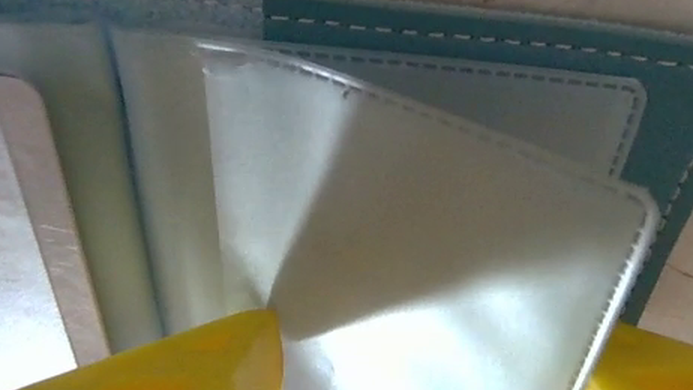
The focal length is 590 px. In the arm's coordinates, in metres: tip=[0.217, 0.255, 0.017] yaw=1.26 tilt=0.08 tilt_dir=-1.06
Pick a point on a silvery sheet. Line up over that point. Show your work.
Silvery sheet: at (435, 236)
Spot straight below the gripper: (407, 339)
Gap right in the image ≈ 0.003 m
Gap up in the image ≈ 0.025 m
Image right, in the arm's axes = (cos(yaw), sin(yaw)) = (cos(1.26), sin(1.26)) = (0.306, 0.952)
Image up, in the arm's axes = (-sin(yaw), cos(yaw)) = (-0.952, 0.306)
Move = gap right × image right + gap up × image up = 0.003 × (0.306, 0.952) + 0.025 × (-0.952, 0.306) = (-0.023, 0.011) m
Target = tip + move = (0.217, 0.255) + (-0.023, 0.011) = (0.194, 0.266) m
Length of the move = √((-0.023)² + 0.011²) = 0.025 m
Lined up before the move (within 0.02 m)? 0.025 ≥ 0.02, so no
